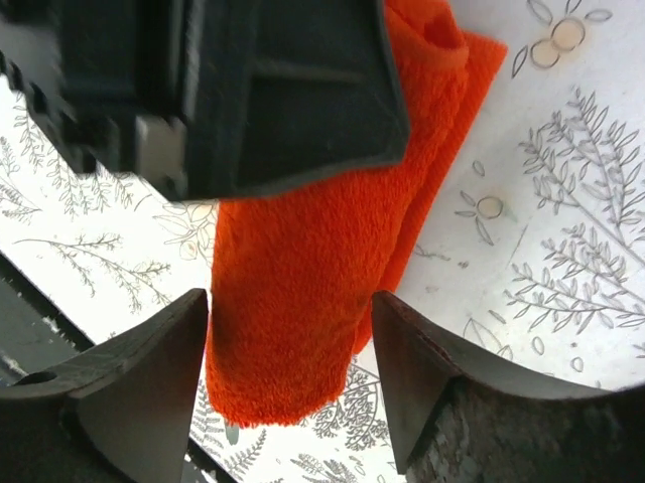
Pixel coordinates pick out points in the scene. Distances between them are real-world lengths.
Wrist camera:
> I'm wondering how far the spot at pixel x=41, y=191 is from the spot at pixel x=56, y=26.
17.2 centimeters.
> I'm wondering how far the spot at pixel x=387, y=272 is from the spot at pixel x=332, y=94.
7.9 centimeters.
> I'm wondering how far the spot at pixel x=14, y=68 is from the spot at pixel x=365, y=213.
9.3 centimeters.
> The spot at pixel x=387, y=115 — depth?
11.8 centimeters.
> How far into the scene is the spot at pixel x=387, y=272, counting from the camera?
16.2 centimeters.
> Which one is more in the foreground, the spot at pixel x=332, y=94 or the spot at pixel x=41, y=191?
The spot at pixel x=332, y=94.
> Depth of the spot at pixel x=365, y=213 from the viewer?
13.2 centimeters.
